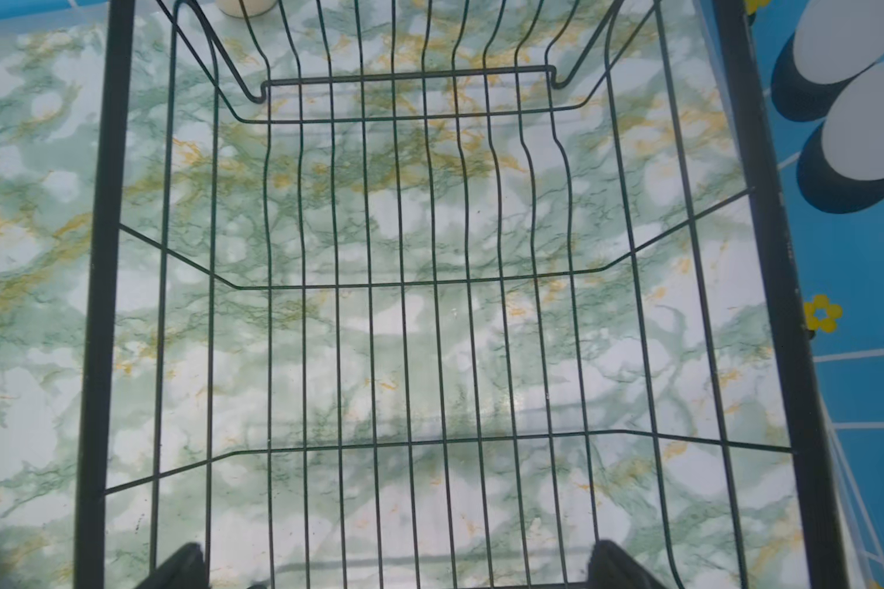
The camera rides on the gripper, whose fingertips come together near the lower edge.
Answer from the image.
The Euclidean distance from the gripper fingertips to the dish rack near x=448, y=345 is 235 millimeters.
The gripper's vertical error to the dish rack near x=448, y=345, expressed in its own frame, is 57 millimeters down.
